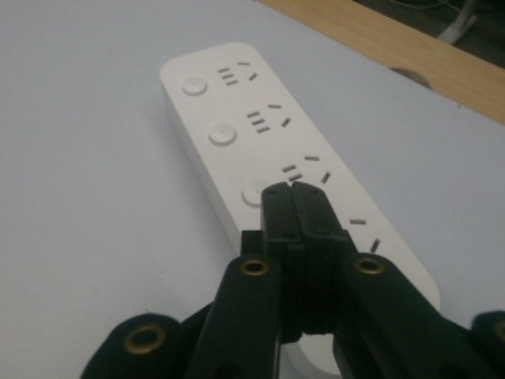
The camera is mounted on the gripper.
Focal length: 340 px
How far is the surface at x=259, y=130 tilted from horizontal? ~1°
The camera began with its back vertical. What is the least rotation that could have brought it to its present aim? ~58°
